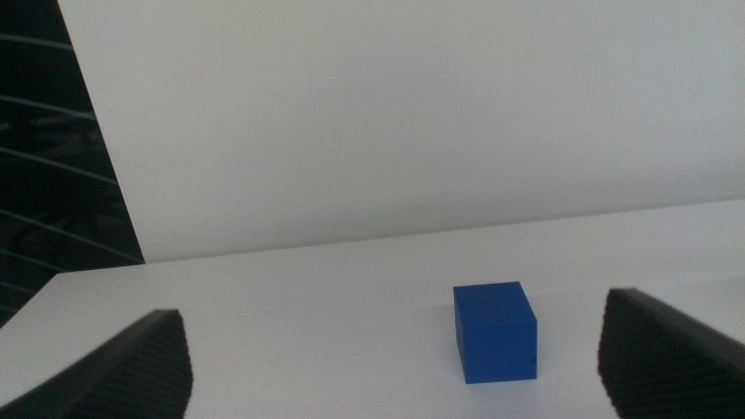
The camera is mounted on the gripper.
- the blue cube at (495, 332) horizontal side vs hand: right
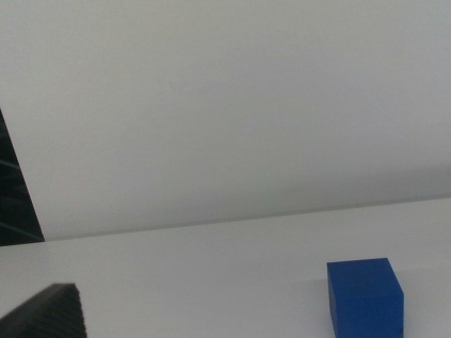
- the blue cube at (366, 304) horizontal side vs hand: right
